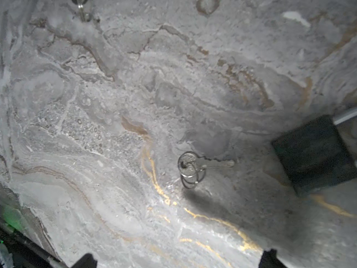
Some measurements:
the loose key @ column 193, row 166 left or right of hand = right
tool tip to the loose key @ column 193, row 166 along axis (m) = 0.053
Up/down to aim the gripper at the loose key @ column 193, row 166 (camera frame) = up
